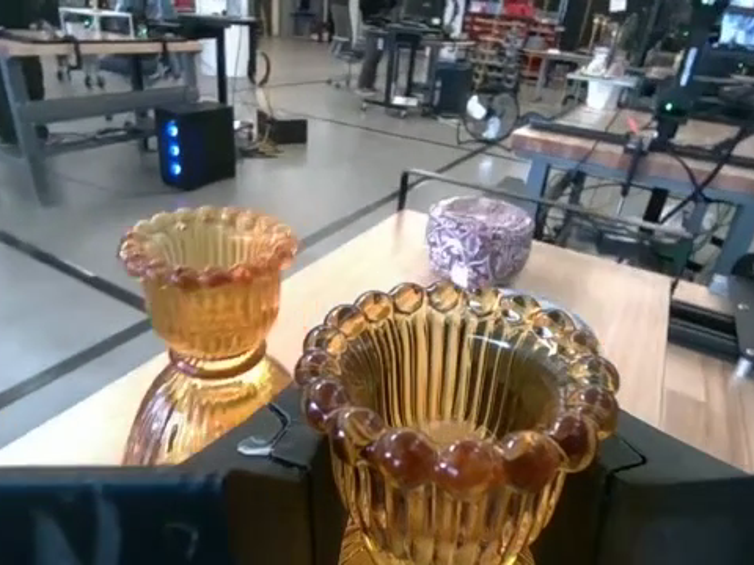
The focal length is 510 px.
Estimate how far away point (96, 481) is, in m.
0.04
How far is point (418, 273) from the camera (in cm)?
31.3
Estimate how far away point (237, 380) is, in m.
0.13
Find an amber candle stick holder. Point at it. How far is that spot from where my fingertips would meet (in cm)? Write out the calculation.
Where the fingertips would meet: at (429, 377), depth ≈ 11.0 cm
Amber candle stick holder: at (457, 379), depth ≈ 9.5 cm
Ahead = object depth - fingertip depth = 9.5 - 11.0 = -1.5 cm
Right of the fingertips ≈ 0.4 cm
Down from the fingertips ≈ -0.2 cm
Straight-line distance = sqrt(ahead^2 + right^2 + down^2) = sqrt((-1.5)^2 + 0.4^2 + (-0.2)^2) = 1.6 cm
